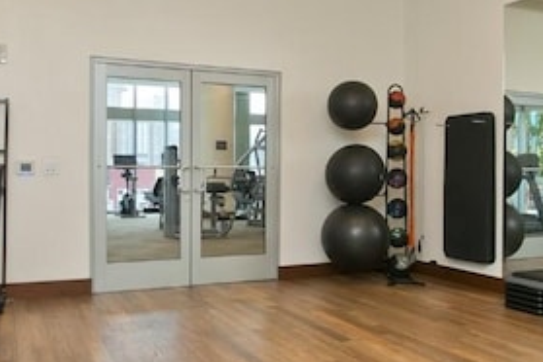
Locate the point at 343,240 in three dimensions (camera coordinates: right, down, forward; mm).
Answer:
(772, 637, 6352)

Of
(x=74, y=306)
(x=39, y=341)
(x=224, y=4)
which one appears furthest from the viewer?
(x=224, y=4)

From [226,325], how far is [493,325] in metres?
2.07

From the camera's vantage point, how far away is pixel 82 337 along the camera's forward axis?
14.3 feet

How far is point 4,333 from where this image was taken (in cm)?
447

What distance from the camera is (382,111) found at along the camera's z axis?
7.23 m

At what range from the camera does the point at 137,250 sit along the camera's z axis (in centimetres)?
619

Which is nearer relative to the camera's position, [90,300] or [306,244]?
[90,300]

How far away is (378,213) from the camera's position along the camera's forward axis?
676cm

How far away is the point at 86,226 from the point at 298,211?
7.59ft

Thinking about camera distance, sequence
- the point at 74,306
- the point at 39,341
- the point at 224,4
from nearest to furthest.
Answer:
the point at 39,341 < the point at 74,306 < the point at 224,4

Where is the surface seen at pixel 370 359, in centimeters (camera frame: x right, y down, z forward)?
(63, 114, 378)

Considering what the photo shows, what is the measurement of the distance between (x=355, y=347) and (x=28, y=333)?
239 centimetres

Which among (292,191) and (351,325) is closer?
(351,325)

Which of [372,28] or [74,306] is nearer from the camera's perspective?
[74,306]

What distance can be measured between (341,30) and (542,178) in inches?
111

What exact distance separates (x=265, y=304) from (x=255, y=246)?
134 centimetres

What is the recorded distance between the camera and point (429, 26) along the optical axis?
6888 millimetres

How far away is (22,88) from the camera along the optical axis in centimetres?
575

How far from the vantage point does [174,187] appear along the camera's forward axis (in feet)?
20.8

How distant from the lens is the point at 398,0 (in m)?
7.41

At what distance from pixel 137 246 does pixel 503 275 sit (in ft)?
12.0

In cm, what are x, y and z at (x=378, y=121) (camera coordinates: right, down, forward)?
(129, -70, 720)
